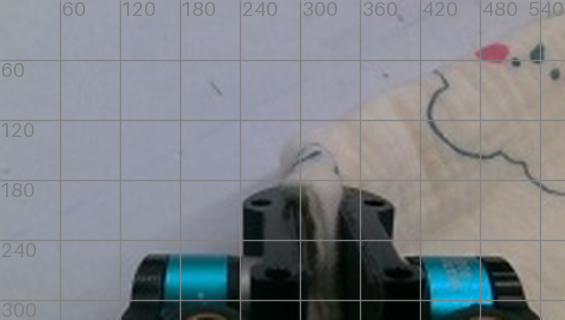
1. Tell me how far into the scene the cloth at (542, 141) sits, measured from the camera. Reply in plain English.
The cloth at (542, 141) is at a depth of 14.8 cm.
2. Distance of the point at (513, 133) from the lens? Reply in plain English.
In this image, the depth of the point at (513, 133) is roughly 14.5 cm.
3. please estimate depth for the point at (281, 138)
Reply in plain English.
The range from the camera to the point at (281, 138) is 15.5 cm.
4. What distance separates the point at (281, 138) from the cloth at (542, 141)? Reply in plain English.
The distance from the point at (281, 138) to the cloth at (542, 141) is 6.6 cm.
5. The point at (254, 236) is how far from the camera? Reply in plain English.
The range from the camera to the point at (254, 236) is 9.5 cm.
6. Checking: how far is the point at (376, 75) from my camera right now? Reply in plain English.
Relative to the camera, the point at (376, 75) sits at a depth of 17.2 cm.
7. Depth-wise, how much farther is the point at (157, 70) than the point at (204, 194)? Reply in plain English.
The difference in camera distance, the point at (157, 70) minus the point at (204, 194), is 2.3 cm.
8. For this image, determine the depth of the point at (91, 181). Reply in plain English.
The point at (91, 181) is at a depth of 14.2 cm.
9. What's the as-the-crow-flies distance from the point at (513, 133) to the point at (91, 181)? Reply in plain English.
Taking depth into account, the point at (513, 133) and the point at (91, 181) are 10.5 cm apart.
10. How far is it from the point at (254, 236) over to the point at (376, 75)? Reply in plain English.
Taking depth into account, the point at (254, 236) and the point at (376, 75) are 9.1 cm apart.
